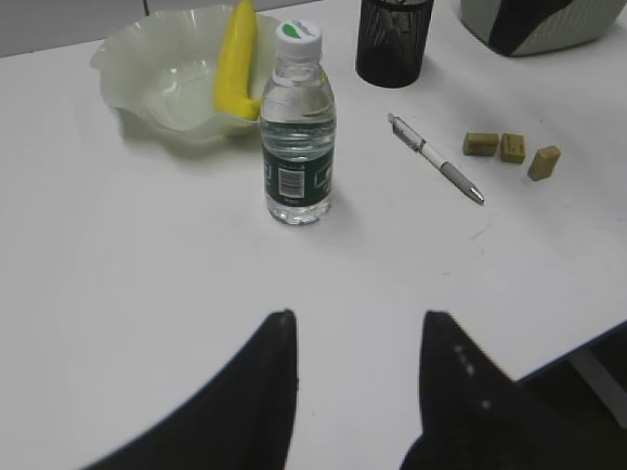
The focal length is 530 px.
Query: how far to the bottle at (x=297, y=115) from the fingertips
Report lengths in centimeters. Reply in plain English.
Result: The fingertips are 28.5 cm from the bottle at (x=297, y=115).
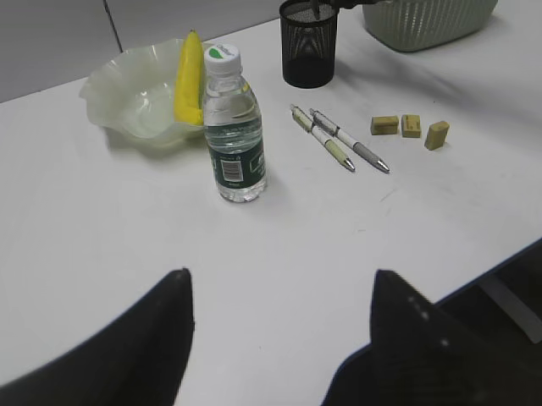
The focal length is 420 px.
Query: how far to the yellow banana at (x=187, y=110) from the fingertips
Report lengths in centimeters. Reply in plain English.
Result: The fingertips are 43.8 cm from the yellow banana at (x=187, y=110).
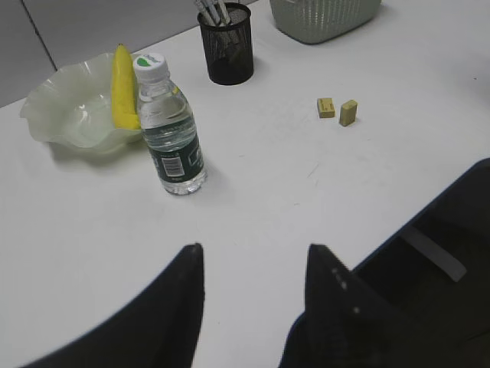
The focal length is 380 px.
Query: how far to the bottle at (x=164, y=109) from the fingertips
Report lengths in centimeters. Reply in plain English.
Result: The fingertips are 29.0 cm from the bottle at (x=164, y=109).
